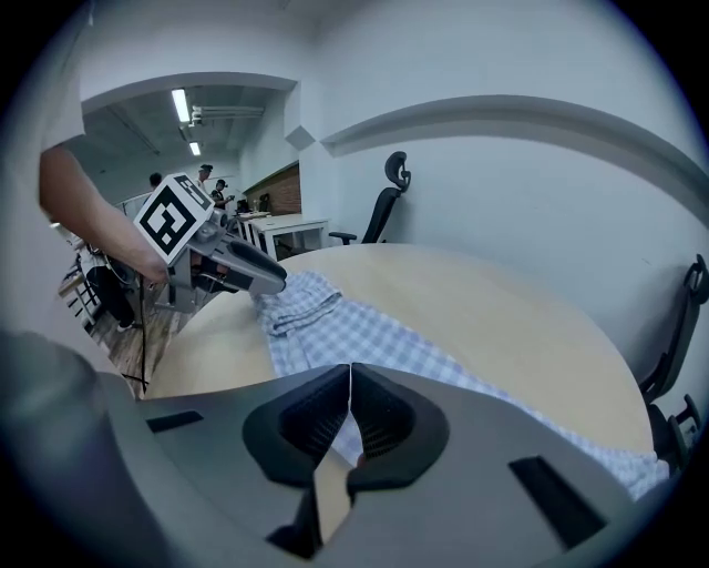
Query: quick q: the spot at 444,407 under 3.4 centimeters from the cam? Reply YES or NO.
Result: NO
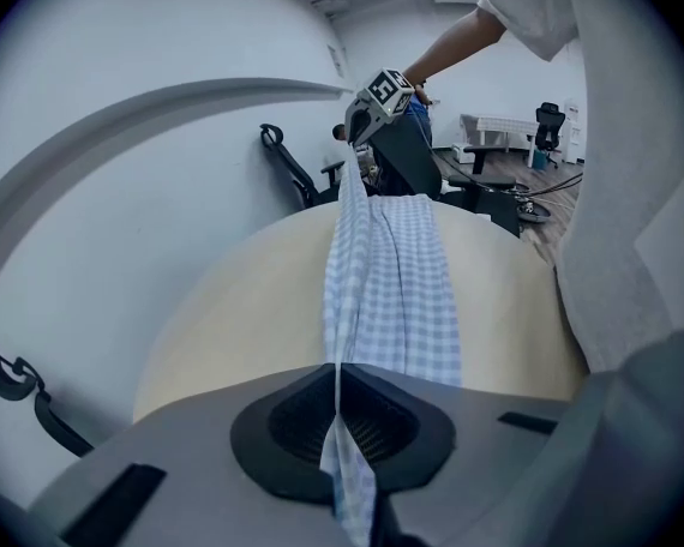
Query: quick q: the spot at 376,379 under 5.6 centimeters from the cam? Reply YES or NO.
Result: NO
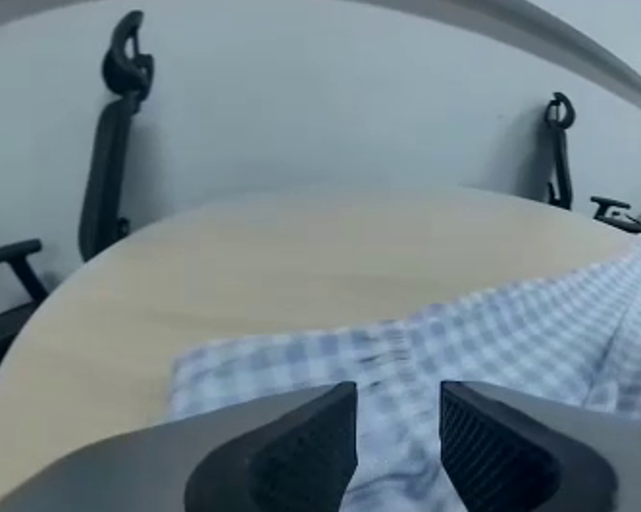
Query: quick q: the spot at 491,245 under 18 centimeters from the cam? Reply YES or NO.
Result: NO
